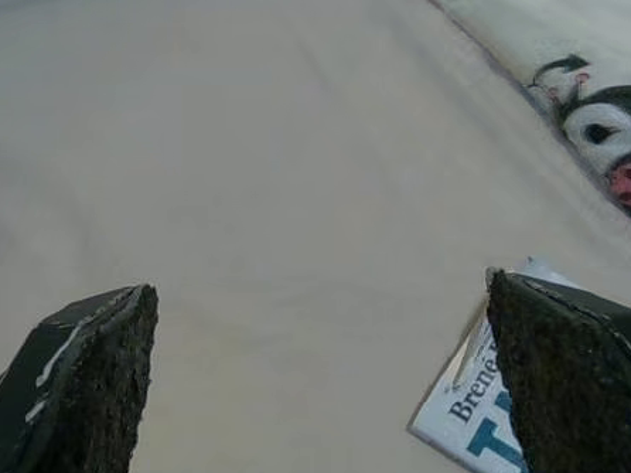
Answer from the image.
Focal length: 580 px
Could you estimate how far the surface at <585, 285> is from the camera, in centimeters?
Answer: 45.0 centimeters.
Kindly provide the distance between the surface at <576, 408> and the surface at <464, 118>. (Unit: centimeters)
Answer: 53.2 centimeters.
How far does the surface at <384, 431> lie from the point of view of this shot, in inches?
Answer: 15.0 inches.
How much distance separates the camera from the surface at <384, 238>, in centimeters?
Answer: 48.2 centimeters.
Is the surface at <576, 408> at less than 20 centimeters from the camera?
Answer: Yes.
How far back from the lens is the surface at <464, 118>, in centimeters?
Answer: 58.0 centimeters.
